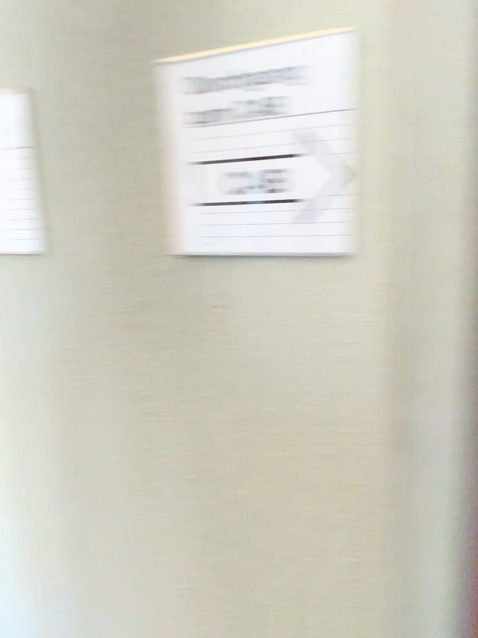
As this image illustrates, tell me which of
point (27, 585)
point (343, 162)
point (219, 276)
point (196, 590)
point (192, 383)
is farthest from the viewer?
point (27, 585)

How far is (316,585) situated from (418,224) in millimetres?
452

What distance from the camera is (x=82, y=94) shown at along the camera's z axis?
2.15ft

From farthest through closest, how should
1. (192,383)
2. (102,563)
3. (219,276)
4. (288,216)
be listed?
(102,563)
(192,383)
(219,276)
(288,216)

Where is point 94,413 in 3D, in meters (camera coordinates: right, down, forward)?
(-0.20, 0.14, 0.76)

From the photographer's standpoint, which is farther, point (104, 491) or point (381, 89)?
point (104, 491)

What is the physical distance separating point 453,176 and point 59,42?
1.64 ft

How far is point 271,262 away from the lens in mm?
591

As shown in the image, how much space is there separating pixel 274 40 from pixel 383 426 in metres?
0.41

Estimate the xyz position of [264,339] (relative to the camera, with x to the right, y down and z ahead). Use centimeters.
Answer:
(3, 3, 62)

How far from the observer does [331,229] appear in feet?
1.80

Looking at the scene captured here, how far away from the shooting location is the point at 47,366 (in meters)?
0.78

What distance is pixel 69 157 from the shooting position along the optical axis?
2.25ft

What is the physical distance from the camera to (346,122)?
0.52 metres

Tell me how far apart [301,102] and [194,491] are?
496mm

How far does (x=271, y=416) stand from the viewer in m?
0.63

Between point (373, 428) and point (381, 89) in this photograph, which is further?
point (373, 428)

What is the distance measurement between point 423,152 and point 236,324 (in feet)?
0.91

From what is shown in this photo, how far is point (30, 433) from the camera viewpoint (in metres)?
0.83

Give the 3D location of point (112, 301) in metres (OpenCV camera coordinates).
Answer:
(-0.17, -0.01, 0.70)

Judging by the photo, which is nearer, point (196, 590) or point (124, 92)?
point (124, 92)

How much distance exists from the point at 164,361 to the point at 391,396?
0.29 metres

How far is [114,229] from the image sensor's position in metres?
0.68
